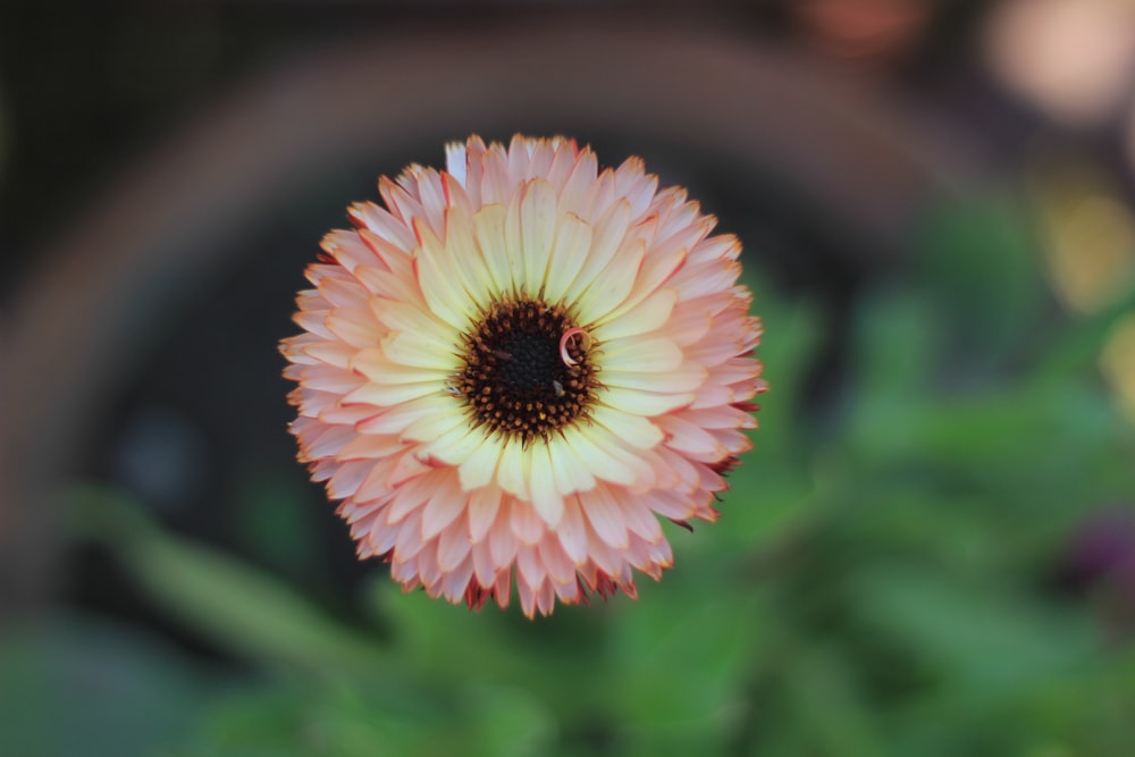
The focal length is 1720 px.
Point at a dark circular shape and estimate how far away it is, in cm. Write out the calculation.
Position in the image: (527, 370)
Opposite edges: (499, 302), (549, 434)
Size in pixels = √((549 − 499)² + (434 − 302)²) = 141 px
Real size ≈ 2.0 cm
Depth = focal length × real size ÷ size in pixels = 1720 × 2.0 ÷ 141 = 24.4 cm
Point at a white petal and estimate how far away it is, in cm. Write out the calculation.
Position in the image: (537, 233)
Opposite edges: (534, 295), (540, 179)
Size in pixels = √((540 − 534)² + (295 − 179)²) = 116 px
Real size ≈ 1.5 cm
Depth = focal length × real size ÷ size in pixels = 1720 × 1.5 ÷ 116 = 22.2 cm
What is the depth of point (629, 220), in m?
0.22
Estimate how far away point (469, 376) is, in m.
0.25
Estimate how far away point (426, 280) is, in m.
0.23
